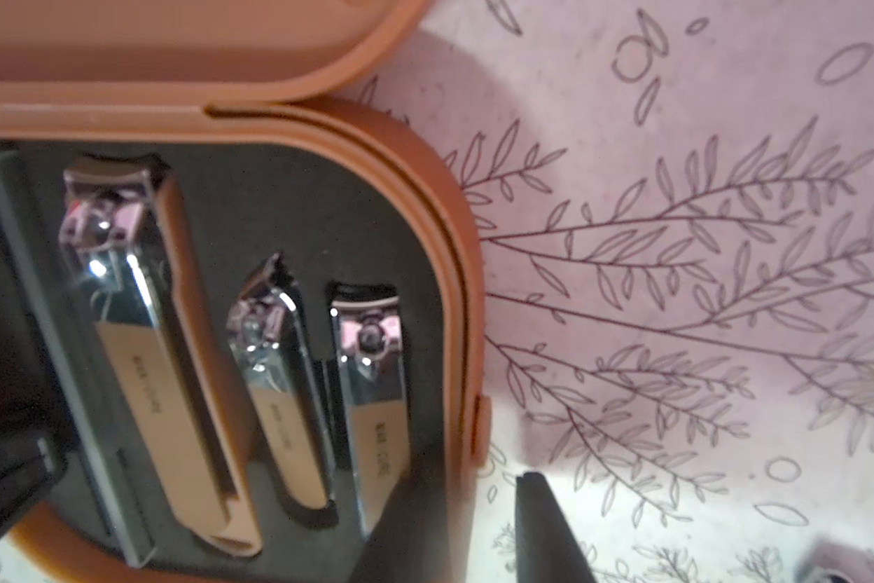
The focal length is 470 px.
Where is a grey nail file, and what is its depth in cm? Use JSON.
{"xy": [80, 364], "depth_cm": 9.4}
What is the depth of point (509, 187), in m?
0.08
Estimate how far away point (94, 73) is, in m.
0.08
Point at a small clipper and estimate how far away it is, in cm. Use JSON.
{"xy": [365, 309], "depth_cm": 8.4}
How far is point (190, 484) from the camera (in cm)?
9.9
